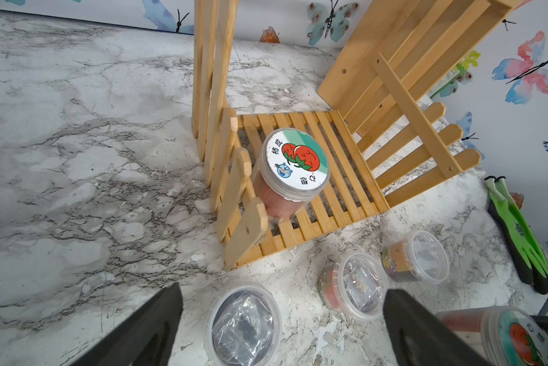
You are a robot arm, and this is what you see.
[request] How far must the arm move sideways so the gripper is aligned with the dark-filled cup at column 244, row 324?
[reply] left 3.4 centimeters
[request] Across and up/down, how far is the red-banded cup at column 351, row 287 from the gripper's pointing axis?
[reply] right 7.9 centimeters; down 13.1 centimeters
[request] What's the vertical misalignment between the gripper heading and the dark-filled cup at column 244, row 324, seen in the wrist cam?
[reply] down 11.3 centimeters
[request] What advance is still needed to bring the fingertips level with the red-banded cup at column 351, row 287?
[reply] 10.6 centimeters
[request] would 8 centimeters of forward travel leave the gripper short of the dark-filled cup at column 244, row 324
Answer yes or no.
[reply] no
